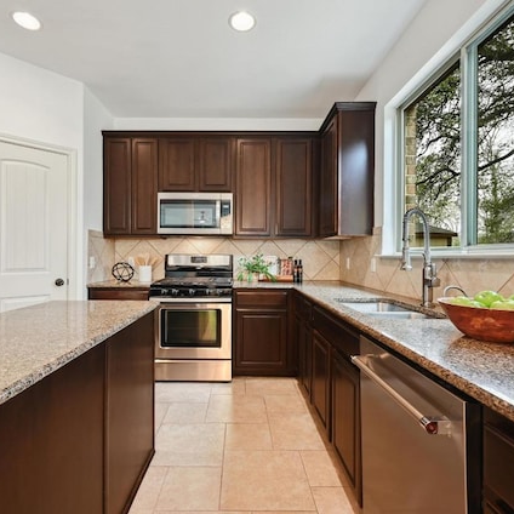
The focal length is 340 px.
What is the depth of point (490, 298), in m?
1.125
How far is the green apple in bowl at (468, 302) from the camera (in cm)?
115.2
